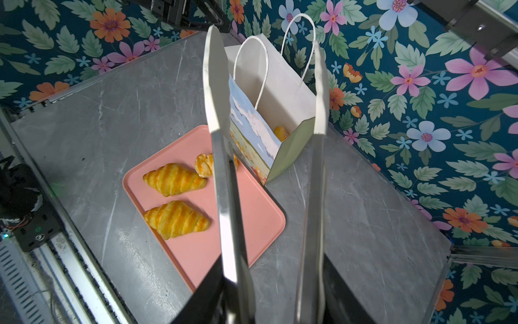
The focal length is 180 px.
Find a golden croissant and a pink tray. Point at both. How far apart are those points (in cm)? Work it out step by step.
Golden croissant: at (173, 180), depth ≈ 45.4 cm
Pink tray: at (193, 251), depth ≈ 44.5 cm
Offset across the image ≈ 17.1 cm
Depth offset = 45.4 - 44.5 = 0.9 cm
Straight-line distance = √(offset across the image² + depth offset²) = √(17.1² + 0.9²) = 17.1 cm
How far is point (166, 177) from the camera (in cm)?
45.1
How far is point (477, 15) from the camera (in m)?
0.278
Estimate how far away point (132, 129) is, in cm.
53.4
